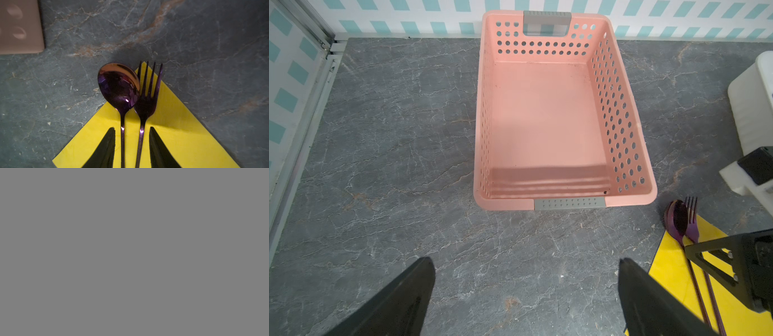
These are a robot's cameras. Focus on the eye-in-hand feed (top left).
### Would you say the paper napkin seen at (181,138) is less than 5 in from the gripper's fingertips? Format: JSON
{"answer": true}

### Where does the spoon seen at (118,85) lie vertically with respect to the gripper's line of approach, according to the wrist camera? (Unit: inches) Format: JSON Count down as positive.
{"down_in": -1.9}

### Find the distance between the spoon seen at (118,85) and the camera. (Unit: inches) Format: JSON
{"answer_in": 3.0}

